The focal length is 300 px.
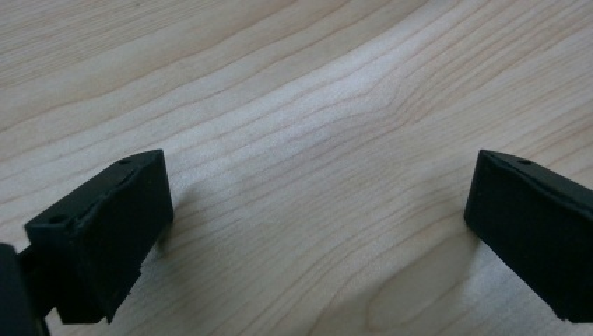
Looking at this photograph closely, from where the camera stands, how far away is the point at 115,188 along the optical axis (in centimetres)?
6.3

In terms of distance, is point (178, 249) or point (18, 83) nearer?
point (178, 249)

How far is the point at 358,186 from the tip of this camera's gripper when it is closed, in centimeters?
1.7

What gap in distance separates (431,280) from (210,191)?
0.237 feet

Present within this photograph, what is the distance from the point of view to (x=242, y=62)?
11.6 cm

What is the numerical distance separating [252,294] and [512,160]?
0.08m

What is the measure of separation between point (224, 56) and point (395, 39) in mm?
68

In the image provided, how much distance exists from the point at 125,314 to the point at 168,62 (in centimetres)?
8.8

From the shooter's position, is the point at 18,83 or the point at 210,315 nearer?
the point at 210,315

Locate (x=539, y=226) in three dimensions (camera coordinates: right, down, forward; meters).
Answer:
(0.052, 0.012, 0.064)

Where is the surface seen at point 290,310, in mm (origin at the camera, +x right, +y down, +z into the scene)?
(-2, 40, 85)

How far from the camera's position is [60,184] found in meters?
0.10

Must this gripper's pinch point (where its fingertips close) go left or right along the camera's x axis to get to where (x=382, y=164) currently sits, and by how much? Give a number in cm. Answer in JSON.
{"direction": "right", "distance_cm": 1.9}

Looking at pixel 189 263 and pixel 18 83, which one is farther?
pixel 18 83

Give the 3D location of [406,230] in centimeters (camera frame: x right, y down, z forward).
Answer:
(3.4, 1.9, 9.4)

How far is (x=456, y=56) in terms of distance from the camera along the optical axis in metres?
0.12

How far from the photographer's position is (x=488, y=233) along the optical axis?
0.255 feet

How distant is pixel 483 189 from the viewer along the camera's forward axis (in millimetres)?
78

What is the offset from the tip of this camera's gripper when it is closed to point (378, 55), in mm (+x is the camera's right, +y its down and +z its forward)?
(22, -46, 7)

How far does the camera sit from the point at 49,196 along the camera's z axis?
96 mm

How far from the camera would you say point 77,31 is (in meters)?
0.12

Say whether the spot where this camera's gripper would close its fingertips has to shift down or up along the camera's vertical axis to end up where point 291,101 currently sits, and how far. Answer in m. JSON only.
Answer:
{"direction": "up", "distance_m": 0.026}

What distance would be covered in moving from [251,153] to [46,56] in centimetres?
9.1

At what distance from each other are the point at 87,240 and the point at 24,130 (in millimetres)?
80

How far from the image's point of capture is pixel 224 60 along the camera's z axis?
117 mm
